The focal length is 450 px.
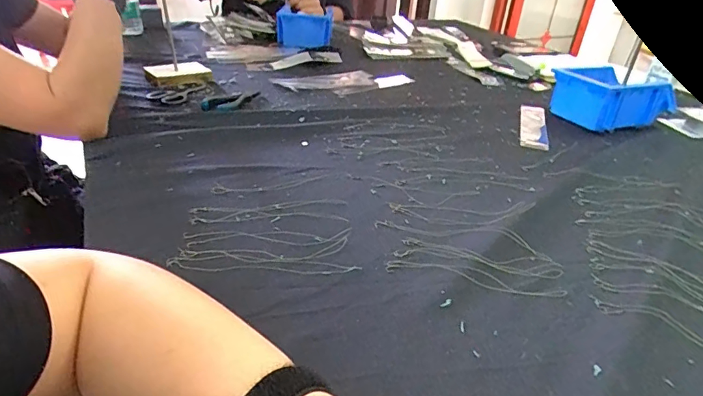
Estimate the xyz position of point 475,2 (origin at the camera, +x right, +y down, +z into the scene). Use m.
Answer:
(0.682, -1.072, 2.472)

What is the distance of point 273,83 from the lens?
800 millimetres

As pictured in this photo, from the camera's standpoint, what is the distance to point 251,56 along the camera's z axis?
0.994 meters

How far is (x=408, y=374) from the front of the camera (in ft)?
1.025

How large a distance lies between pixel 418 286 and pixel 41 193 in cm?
61.4

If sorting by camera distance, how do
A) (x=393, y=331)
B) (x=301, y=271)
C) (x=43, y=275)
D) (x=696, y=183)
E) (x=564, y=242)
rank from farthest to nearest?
(x=696, y=183) → (x=564, y=242) → (x=301, y=271) → (x=393, y=331) → (x=43, y=275)

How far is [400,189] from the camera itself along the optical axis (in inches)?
21.29

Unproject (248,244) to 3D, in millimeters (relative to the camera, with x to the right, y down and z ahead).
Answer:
(-97, 44, 425)

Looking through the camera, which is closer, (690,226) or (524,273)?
(524,273)

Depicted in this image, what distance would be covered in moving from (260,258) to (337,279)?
7.5 centimetres

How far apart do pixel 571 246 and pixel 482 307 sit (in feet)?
0.500

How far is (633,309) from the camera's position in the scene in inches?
15.05

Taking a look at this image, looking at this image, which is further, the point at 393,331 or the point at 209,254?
the point at 209,254

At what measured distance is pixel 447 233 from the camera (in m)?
0.465

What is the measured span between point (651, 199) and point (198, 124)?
1.962ft

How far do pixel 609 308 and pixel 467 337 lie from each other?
0.136 meters

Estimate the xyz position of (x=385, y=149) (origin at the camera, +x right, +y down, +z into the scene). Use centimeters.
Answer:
(4.8, -6.8, 62.6)

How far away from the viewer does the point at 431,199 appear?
1.715 feet

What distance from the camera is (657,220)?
20.08 inches

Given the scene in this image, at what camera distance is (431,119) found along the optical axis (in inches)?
29.03

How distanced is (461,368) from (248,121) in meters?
0.467

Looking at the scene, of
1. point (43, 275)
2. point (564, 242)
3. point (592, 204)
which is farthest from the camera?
point (592, 204)

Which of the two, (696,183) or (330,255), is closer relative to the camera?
(330,255)
